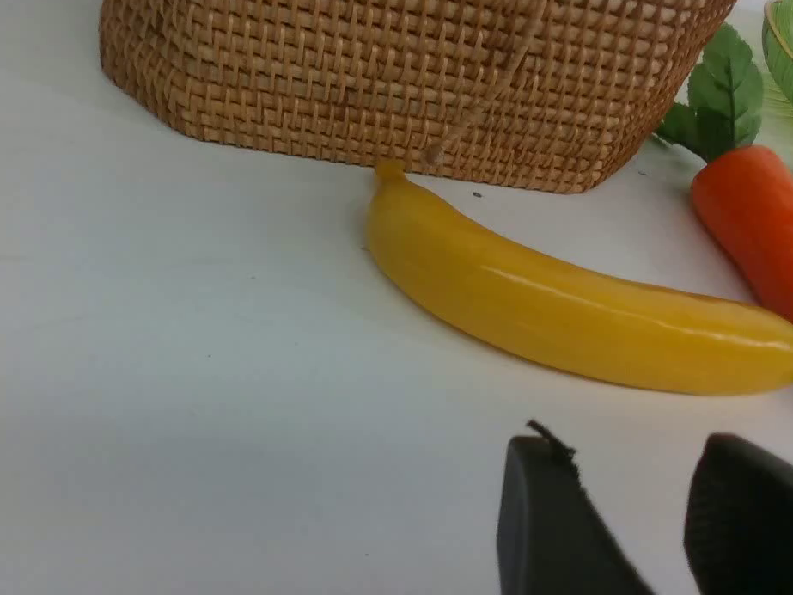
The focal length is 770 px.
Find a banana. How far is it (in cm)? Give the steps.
Pixel: (580, 312)
Opposite edges: (365, 223), (780, 388)
Size in the image = sqrt((780 - 365)^2 + (388 - 223)^2) = 447 px
True size: about 16.6 cm
Depth = focal length * true size / size in the image = 770 * 16.6 / 447 = 28.6 cm
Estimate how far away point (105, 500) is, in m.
0.208
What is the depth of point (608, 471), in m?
0.264
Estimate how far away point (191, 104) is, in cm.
31.5
